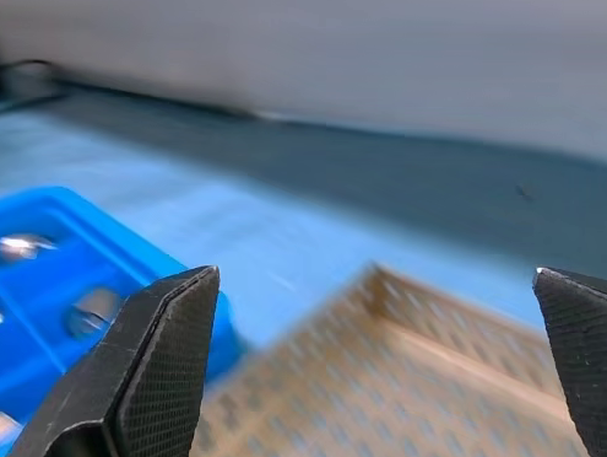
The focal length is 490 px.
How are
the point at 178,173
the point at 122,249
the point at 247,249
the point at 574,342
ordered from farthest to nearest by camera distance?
the point at 178,173
the point at 247,249
the point at 122,249
the point at 574,342

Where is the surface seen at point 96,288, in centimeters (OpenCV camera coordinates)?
(-12.7, 3.7, 30.2)

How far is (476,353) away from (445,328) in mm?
21

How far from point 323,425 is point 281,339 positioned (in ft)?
0.162

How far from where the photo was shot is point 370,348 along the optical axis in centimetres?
27.8

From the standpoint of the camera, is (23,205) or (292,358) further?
(23,205)

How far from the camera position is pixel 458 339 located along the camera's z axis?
0.272 m

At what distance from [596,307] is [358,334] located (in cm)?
21.4

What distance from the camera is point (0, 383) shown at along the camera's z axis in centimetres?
24.9

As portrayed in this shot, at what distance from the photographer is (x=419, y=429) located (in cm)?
23.2

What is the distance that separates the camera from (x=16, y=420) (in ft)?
0.756

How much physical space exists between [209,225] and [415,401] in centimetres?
25.5

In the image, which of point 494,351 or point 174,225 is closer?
point 494,351

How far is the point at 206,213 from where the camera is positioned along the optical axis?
1.510ft

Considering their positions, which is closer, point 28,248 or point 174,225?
point 28,248

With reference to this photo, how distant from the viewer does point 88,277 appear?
32.1 cm

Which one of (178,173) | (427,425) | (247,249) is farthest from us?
(178,173)

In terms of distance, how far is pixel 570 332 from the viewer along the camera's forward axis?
87mm

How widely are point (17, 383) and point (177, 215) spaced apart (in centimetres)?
23.2

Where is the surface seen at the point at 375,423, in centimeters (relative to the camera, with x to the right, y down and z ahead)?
(3.6, 9.7, 23.6)

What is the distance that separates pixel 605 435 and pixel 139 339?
7.4 cm

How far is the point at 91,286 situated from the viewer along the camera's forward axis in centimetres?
30.4

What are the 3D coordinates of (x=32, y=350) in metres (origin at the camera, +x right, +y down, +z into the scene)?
(-0.149, 0.068, 0.270)
